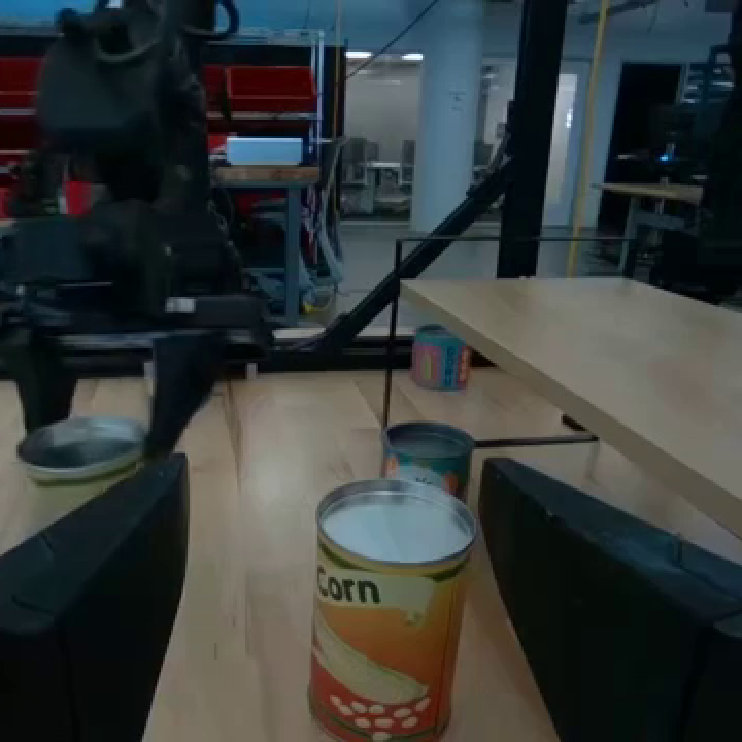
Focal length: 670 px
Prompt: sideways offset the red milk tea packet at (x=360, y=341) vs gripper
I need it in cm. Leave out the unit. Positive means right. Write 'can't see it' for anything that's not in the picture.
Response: can't see it

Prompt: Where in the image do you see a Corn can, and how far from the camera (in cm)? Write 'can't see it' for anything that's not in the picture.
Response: (x=388, y=606), 26.8 centimetres

